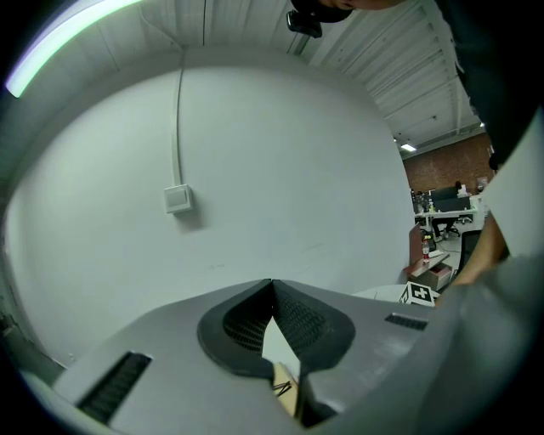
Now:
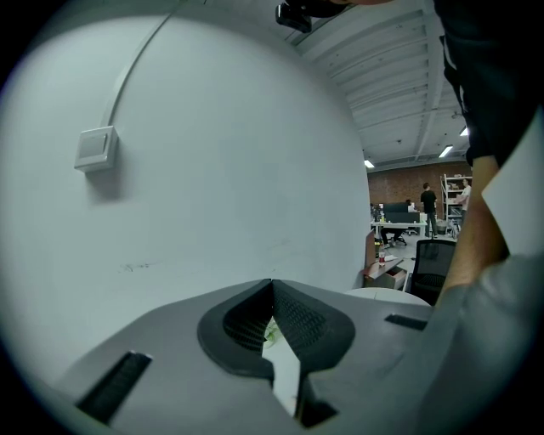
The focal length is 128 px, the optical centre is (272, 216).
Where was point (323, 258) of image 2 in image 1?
[355, 258]
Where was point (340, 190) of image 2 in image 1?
[370, 192]
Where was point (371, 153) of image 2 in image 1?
[409, 135]
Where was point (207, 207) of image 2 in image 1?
[258, 227]
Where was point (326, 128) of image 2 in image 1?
[347, 134]
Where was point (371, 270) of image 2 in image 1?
[415, 268]
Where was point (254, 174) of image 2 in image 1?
[287, 198]
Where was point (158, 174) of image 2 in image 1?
[224, 211]
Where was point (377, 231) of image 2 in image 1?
[428, 223]
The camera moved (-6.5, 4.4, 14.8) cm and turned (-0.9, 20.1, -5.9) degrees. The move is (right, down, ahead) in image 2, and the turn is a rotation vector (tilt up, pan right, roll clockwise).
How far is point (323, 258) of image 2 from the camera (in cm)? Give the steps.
In image 1: (355, 258)
Lens distortion: too large to triangulate
Depth ≈ 63.6 cm
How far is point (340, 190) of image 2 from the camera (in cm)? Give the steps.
In image 1: (370, 192)
Lens distortion: too large to triangulate
Depth ≈ 78.7 cm
